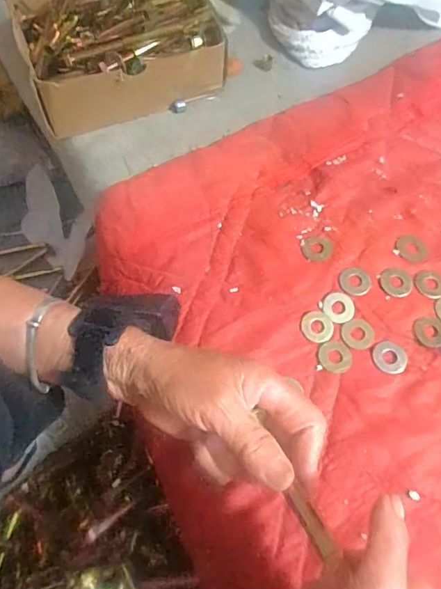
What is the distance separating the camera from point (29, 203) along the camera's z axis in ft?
2.960

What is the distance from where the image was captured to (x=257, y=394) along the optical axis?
29.1cm

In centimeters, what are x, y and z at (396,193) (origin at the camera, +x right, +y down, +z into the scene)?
(15.2, -8.8, 41.7)

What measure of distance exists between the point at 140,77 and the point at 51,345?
252 millimetres

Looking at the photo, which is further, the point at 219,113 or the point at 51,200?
the point at 51,200

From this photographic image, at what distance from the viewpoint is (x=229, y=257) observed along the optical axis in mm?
400

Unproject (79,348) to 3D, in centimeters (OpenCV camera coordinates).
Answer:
(-9.2, 3.5, 31.3)

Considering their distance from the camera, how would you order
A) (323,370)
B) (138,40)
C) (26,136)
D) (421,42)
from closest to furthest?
(323,370) → (138,40) → (421,42) → (26,136)

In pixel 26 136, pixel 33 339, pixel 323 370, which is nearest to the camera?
pixel 33 339

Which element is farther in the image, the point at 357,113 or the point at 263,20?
the point at 263,20

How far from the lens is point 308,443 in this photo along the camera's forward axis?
0.284m

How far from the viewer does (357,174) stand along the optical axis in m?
0.426

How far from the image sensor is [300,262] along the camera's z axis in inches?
15.56

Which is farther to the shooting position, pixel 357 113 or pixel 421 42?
pixel 421 42

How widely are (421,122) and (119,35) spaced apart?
0.936 feet

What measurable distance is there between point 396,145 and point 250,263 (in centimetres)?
17.9

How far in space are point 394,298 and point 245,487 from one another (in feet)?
0.594

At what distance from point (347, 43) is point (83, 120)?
0.939 feet

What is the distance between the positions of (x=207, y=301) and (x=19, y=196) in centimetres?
67.7

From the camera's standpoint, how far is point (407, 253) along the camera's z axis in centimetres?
39.6

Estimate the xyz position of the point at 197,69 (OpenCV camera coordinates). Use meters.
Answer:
(-0.022, -0.208, 0.434)

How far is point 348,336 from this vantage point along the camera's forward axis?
0.371 metres

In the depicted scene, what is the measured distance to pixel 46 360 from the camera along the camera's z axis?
0.319 meters
